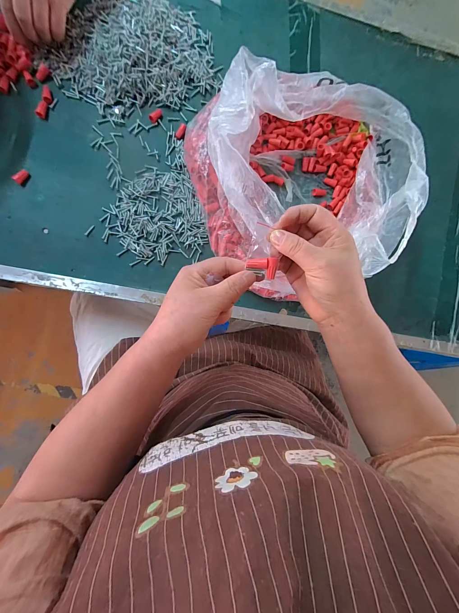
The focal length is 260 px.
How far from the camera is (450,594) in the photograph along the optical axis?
5.32 inches

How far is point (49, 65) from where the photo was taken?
401 mm

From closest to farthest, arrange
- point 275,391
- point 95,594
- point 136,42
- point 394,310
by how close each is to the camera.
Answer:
point 95,594
point 275,391
point 136,42
point 394,310

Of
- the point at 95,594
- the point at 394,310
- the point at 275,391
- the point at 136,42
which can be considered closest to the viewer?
the point at 95,594

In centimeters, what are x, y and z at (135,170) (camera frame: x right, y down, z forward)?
(-15.1, -21.7, 41.5)

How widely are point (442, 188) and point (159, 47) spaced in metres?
0.562

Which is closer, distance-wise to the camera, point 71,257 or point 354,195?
point 71,257

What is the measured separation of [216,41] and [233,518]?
653 mm

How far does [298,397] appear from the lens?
1.241 feet

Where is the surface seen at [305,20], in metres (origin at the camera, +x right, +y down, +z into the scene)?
(0.139, -0.523, 0.474)

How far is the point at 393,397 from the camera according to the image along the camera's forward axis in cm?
26.4

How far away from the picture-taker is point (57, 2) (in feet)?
1.171

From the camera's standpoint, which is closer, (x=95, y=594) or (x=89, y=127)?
(x=95, y=594)

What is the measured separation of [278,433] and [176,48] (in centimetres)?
58.4

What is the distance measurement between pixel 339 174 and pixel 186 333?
0.412 m

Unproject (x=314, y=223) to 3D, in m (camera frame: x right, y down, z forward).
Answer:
(0.085, -0.084, 0.262)

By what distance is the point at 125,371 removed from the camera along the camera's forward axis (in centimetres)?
25.1

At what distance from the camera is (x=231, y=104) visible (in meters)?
0.326

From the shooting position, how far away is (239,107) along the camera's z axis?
1.059ft

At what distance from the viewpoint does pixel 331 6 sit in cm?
48.0

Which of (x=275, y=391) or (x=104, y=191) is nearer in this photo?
(x=275, y=391)

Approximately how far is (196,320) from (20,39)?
1.663 ft

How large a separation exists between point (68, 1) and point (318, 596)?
2.250 feet
